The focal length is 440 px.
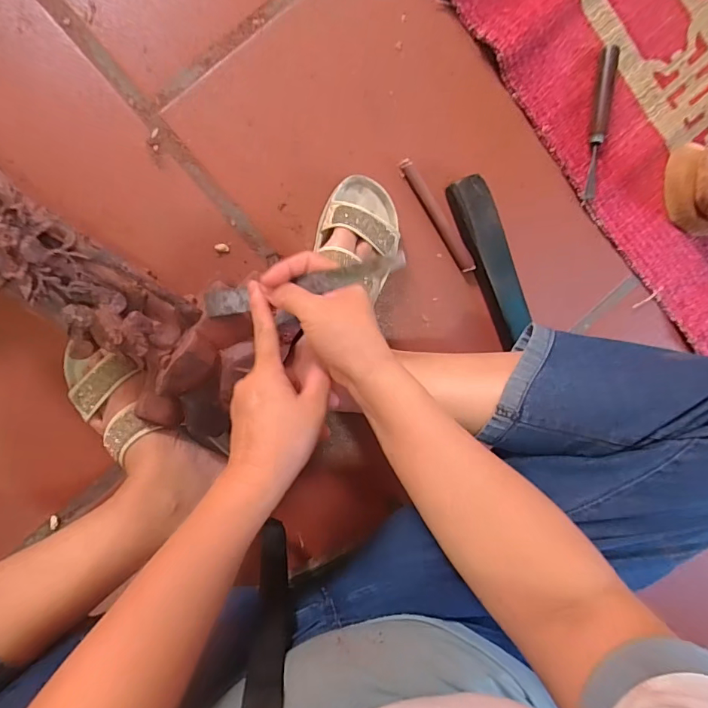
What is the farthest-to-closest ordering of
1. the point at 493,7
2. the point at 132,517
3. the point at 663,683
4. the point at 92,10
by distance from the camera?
the point at 493,7
the point at 92,10
the point at 132,517
the point at 663,683

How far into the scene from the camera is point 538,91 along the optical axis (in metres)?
0.52

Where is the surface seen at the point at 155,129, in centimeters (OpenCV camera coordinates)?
(-21.0, -23.8, 46.9)

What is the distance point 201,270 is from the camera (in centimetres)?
48.8

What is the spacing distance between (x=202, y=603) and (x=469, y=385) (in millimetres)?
262

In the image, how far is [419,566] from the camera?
0.38m

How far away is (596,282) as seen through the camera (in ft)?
1.86

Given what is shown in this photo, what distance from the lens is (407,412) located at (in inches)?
12.12

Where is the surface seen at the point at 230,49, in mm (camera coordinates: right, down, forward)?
(-131, -325, 471)

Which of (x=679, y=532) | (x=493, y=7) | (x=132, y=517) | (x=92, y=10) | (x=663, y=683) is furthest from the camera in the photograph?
(x=493, y=7)

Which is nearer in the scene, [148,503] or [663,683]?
[663,683]

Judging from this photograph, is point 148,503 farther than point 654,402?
Yes

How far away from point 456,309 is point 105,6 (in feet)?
1.61

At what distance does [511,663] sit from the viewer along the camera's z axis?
320mm

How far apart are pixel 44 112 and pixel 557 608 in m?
0.62

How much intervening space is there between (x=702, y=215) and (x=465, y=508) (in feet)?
1.65

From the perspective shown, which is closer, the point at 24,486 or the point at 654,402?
the point at 654,402

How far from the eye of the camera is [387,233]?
469mm

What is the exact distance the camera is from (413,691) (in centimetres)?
28.3

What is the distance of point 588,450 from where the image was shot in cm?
36.2

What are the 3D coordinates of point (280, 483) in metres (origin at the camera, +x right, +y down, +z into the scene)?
(-0.051, 0.090, 0.309)

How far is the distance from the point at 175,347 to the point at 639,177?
57.7 cm

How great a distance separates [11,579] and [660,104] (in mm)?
817
